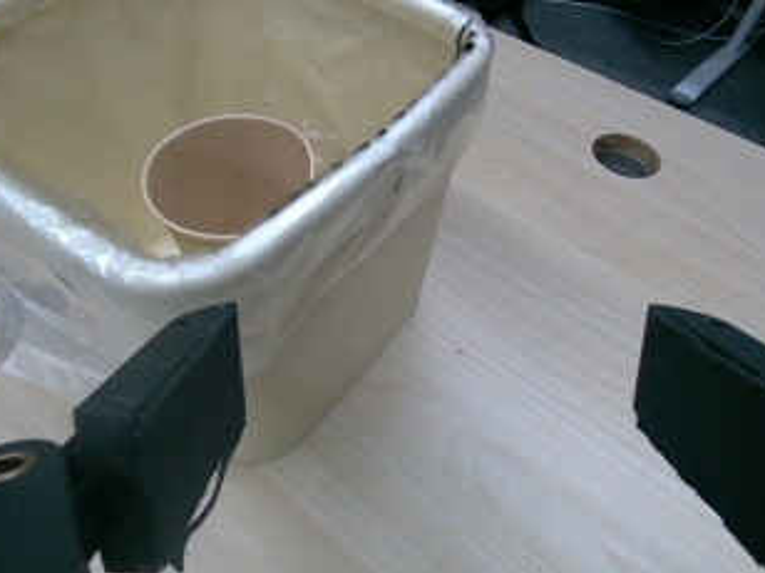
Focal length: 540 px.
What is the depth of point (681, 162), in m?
0.39
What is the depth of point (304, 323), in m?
0.18
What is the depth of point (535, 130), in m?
0.40
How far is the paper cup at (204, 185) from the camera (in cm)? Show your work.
Actual size ~ 7.2 cm
Edges: (160, 219), (287, 124)
Size in pixels = sqrt((287 - 160)**2 + (219 - 124)**2) = 159 px
Distance from the camera = focal length * actual size / size in pixels = 540 * 7.2 / 159 = 24.5 cm
